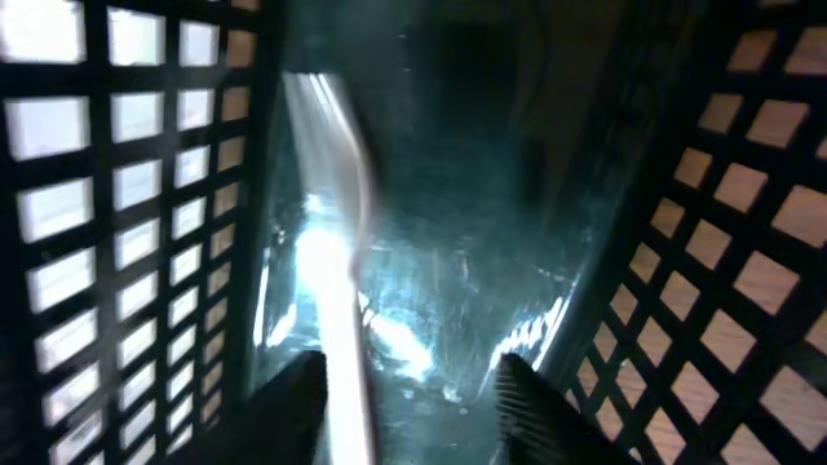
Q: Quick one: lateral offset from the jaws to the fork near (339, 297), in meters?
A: left: 0.024m
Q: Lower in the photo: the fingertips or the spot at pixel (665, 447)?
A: the spot at pixel (665, 447)
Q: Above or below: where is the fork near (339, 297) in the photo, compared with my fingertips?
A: above
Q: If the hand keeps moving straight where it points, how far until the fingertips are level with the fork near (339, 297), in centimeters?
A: 5.0cm
